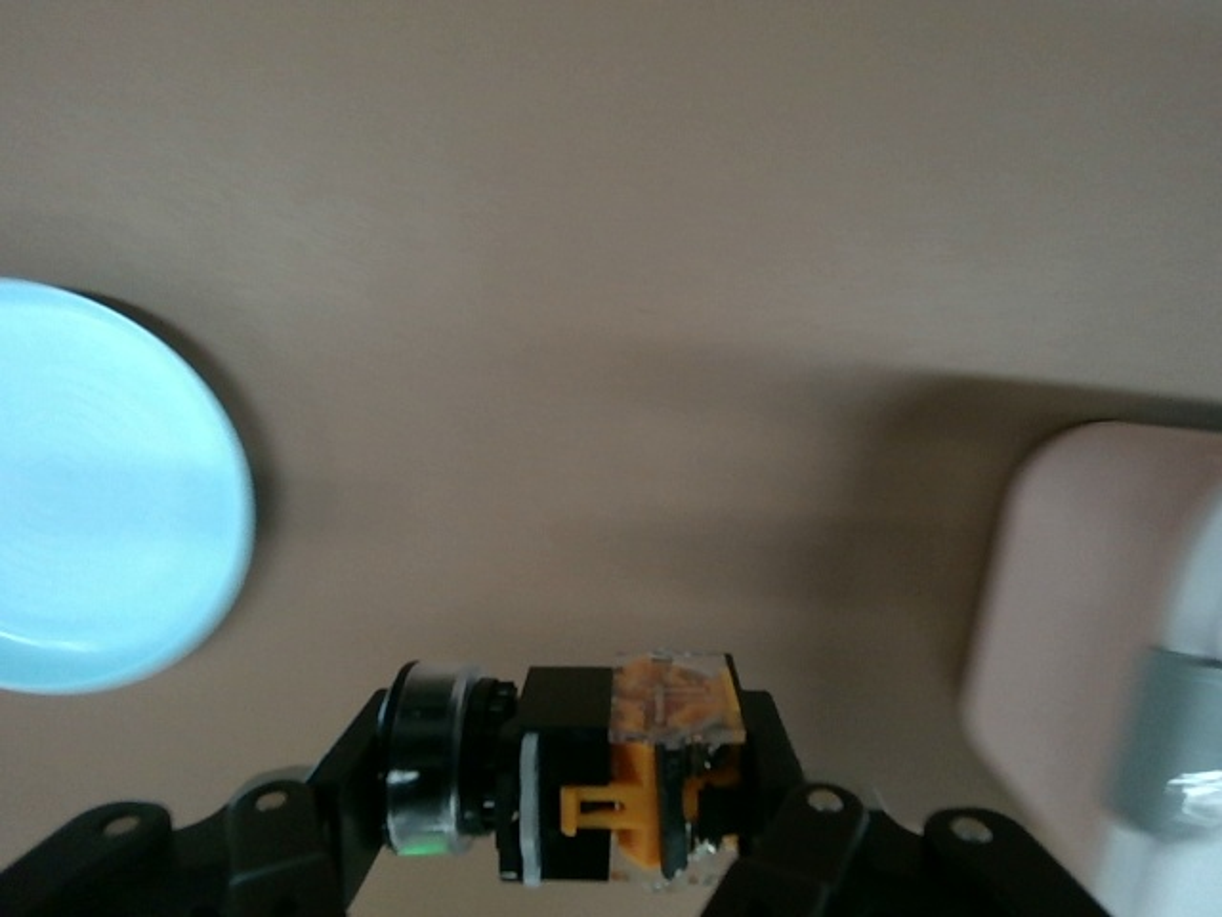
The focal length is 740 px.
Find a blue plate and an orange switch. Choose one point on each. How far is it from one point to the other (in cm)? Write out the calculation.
Blue plate: at (92, 486), depth ≈ 33.5 cm
Orange switch: at (667, 709), depth ≈ 13.2 cm
Gap in the image plane ≈ 25.1 cm
Depth gap = 33.5 - 13.2 = 20.3 cm
Straight-line distance = √(gap in the image plane² + depth gap²) = √(25.1² + 20.3²) = 32.3 cm
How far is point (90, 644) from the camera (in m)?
0.350
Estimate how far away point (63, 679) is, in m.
0.345
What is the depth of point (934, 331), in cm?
36.3
